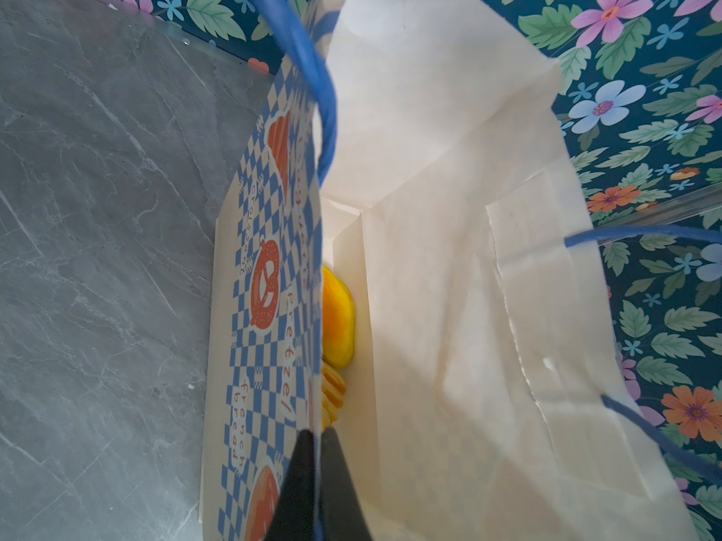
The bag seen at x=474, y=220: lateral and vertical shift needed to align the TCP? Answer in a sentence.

For a straight-on approach to the bag, shift the end effector 11.6 centimetres right and 1.9 centimetres up.

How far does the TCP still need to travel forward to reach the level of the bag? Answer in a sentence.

The approach depth from the fingertips to the bag is about 15.5 centimetres.

